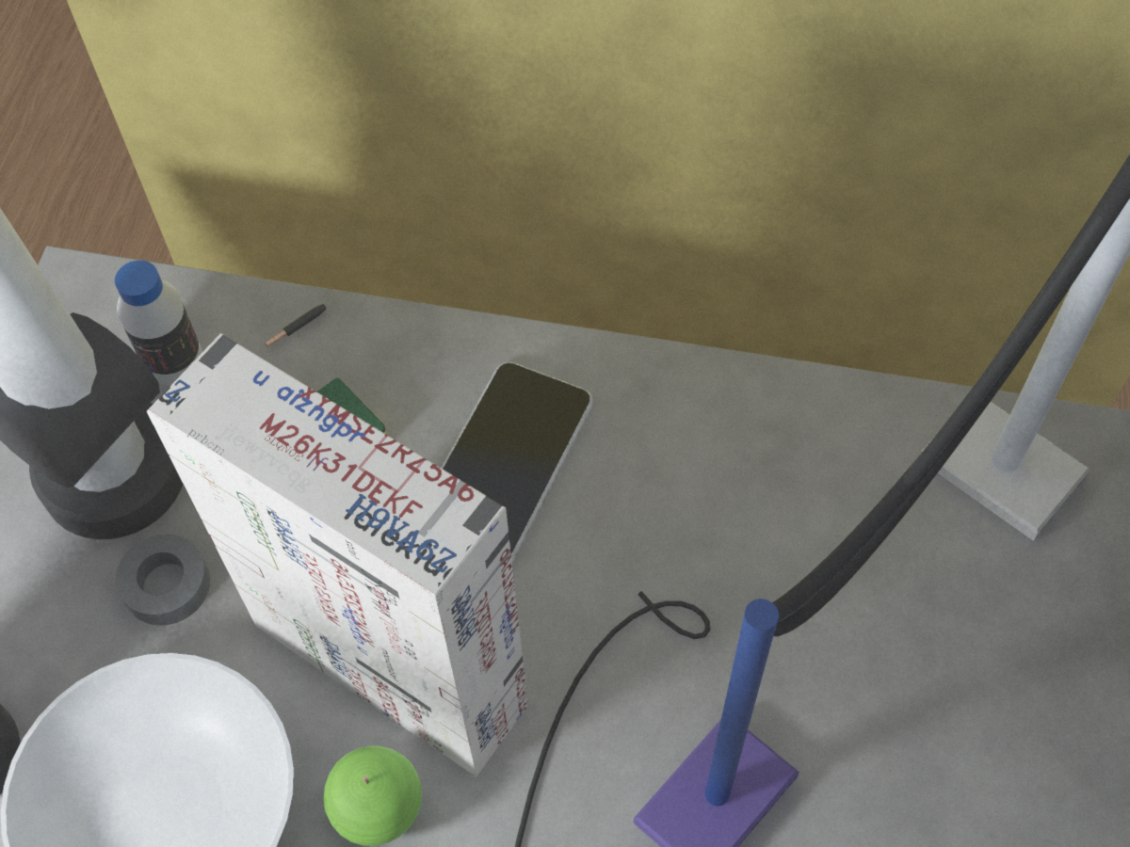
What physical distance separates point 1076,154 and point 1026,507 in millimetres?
272

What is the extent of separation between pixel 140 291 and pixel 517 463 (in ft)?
0.938

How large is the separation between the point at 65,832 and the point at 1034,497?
0.676 m

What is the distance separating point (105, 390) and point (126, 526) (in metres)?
0.122

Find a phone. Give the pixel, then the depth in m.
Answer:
(519, 441), 1.075 m

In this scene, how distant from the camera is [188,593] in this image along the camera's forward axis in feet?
3.307

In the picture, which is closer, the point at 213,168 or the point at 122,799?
the point at 122,799

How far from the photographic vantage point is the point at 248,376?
2.542 feet

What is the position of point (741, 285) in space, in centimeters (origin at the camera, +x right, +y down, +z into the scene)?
(15.6, -12.2, 132.4)

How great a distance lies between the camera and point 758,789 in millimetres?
939

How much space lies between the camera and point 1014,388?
137.9cm

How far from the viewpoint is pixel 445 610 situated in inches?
28.95

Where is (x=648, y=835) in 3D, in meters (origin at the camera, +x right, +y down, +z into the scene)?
(0.052, 0.257, 0.936)

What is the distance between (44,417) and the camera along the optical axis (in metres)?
0.936

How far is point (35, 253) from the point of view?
230.7 cm

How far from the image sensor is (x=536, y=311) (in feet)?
4.670

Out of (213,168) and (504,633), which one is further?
(213,168)

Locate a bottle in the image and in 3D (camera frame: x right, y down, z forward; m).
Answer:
(155,321), at (-0.286, -0.071, 1.048)

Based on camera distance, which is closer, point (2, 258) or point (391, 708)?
point (2, 258)
